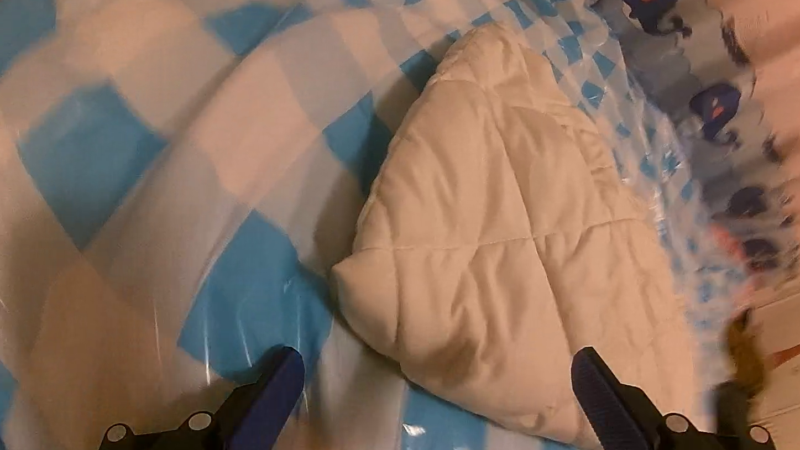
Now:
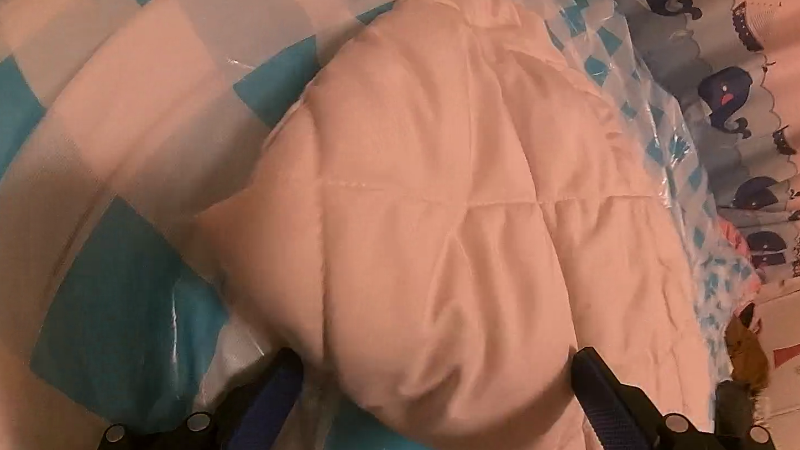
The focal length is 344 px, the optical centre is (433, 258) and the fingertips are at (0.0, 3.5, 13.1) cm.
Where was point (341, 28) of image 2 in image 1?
[389, 81]
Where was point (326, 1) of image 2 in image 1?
[374, 54]
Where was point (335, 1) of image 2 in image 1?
[381, 53]
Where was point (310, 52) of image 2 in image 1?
[370, 108]
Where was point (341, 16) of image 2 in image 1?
[387, 66]
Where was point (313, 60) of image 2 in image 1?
[373, 115]
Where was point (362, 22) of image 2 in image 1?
[403, 74]
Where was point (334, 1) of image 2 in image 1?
[379, 53]
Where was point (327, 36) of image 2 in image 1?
[379, 92]
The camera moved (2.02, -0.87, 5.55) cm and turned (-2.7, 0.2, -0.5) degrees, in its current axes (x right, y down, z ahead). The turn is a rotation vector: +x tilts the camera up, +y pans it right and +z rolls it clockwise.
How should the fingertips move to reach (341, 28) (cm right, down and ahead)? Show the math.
Same point in image 1: (389, 81)
Lens distortion: too large to triangulate
Depth by eye: about 15.4 cm
Right of the camera: about -5.0 cm
Down from the camera: about -12.7 cm
From the fingertips = (right, down, depth) - fingertips = (-5.0, -12.7, 15.4) - (0.0, 3.5, 13.1) = (-5.0, -16.2, 2.3) cm
Between the fingers? no
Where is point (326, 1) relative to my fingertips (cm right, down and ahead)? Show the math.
Same point in image 1: (374, 54)
Lens distortion: too large to triangulate
Depth by eye: about 14.9 cm
Right of the camera: about -6.1 cm
Down from the camera: about -14.7 cm
From the fingertips = (right, down, depth) - fingertips = (-6.1, -14.7, 14.9) - (0.0, 3.5, 13.1) = (-6.1, -18.2, 1.8) cm
Between the fingers? no
